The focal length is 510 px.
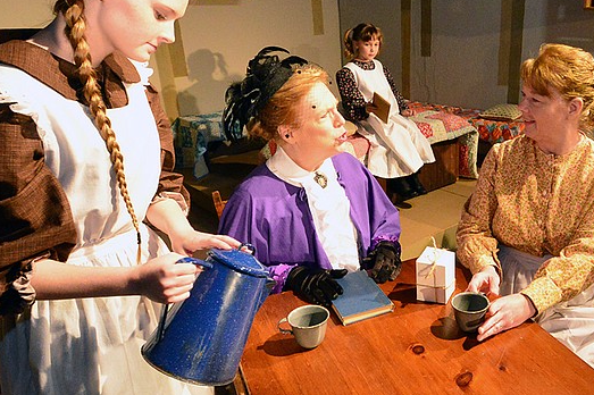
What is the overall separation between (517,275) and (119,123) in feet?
4.15

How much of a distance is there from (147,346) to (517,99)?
13.6ft

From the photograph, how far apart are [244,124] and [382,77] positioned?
2.16m

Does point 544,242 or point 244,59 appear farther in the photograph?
point 244,59

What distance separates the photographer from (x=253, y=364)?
3.95 ft

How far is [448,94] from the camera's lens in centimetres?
483

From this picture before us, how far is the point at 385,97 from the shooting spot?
3.50m

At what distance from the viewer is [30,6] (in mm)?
3767

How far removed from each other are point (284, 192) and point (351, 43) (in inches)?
85.6

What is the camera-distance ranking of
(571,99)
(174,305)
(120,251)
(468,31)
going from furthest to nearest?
(468,31), (571,99), (120,251), (174,305)

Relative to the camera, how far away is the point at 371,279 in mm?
1462

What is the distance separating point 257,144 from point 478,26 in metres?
2.23

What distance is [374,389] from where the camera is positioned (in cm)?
108

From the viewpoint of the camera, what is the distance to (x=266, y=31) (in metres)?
4.91

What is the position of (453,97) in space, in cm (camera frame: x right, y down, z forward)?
(152, -97, 478)

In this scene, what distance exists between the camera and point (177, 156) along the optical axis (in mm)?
4359

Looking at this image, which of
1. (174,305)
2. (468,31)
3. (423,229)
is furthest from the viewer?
(468,31)

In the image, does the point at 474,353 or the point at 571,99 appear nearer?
the point at 474,353

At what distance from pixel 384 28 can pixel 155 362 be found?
16.1 ft

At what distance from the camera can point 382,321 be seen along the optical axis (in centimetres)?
130

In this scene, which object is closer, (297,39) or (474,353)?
(474,353)

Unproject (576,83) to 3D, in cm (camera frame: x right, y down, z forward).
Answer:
(81, -33, 140)

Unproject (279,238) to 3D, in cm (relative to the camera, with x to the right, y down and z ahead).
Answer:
(-5, 13, 162)
